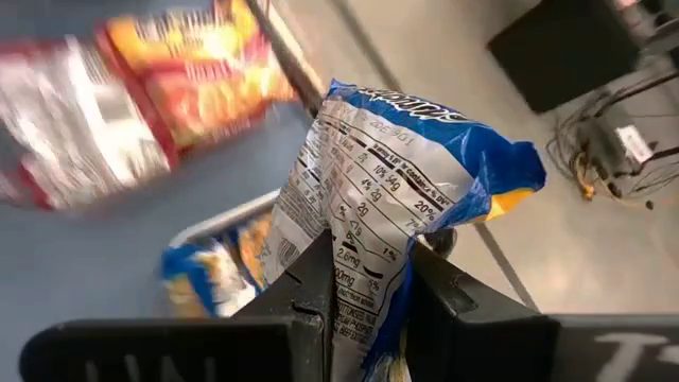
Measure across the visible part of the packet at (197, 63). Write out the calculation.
Actual span ~ 12.1 cm
Edge pixels: (141, 96), (258, 28)
Span in pixels = sqrt((258 - 141)**2 + (96 - 28)**2) = 135 px
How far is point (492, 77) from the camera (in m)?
2.17
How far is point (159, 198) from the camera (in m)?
0.31
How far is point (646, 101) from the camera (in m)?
2.98
